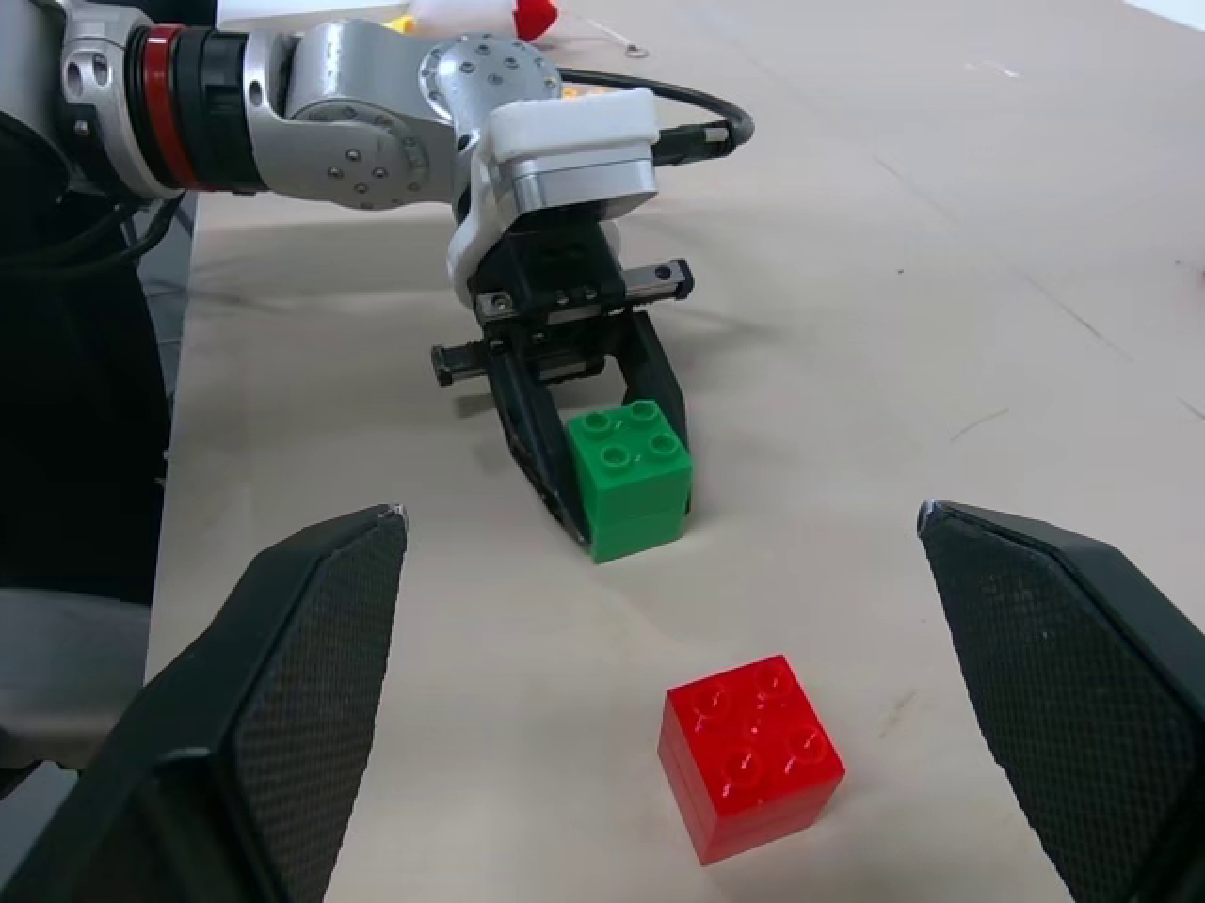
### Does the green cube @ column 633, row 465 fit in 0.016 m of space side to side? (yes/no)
no

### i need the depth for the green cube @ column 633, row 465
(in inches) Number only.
8

